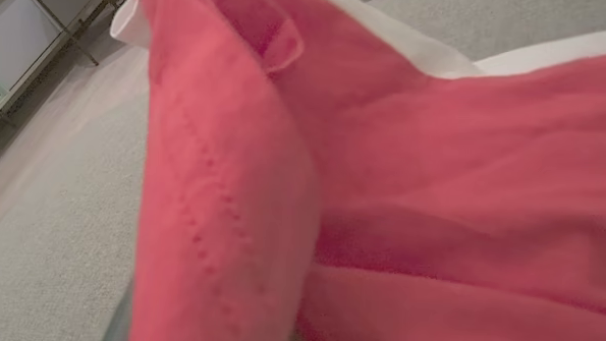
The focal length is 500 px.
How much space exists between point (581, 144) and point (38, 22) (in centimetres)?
264.6

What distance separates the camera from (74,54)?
263.8 cm

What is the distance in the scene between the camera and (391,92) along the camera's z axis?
0.152m

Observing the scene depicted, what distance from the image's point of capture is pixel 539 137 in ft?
0.451

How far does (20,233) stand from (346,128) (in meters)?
0.370

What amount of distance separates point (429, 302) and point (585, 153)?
54 millimetres

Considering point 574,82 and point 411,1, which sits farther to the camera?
point 411,1

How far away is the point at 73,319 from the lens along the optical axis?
263mm

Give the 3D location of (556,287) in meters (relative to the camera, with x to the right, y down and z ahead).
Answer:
(0.052, 0.025, 0.118)

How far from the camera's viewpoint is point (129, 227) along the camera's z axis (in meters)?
0.299

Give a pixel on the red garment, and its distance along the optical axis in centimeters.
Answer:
[461,216], 12.4 centimeters

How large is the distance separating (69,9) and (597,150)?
2787mm

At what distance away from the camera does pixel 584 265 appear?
0.118 metres

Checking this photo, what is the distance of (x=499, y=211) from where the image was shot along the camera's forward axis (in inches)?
4.85

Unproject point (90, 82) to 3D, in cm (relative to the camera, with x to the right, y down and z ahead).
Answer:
(-91.3, -38.2, 204.6)

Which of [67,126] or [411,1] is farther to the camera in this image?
[67,126]

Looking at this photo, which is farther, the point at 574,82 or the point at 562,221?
the point at 574,82

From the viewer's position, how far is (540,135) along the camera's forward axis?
0.452ft
